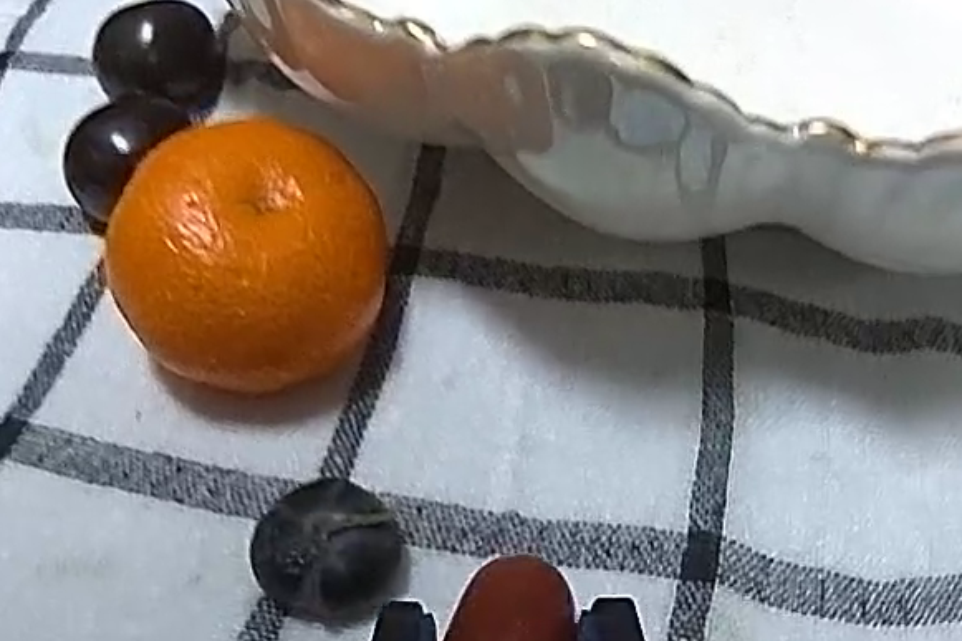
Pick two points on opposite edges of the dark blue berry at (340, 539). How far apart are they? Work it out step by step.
True size ≈ 2.2 cm
Opposite edges: (274, 606), (380, 500)
Size in the image = sqrt((380 - 274)^2 + (606 - 500)^2) = 150 px
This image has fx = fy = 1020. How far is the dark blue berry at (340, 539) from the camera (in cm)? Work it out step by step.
Depth = focal length * true size / size in the image = 1020 * 2.2 / 150 = 15.0 cm
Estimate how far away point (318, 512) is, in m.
0.14
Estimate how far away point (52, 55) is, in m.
0.23
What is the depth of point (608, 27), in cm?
22.9
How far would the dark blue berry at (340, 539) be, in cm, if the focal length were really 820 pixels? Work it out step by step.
Depth = focal length * true size / size in the image = 820 * 2.2 / 150 = 12.0 cm
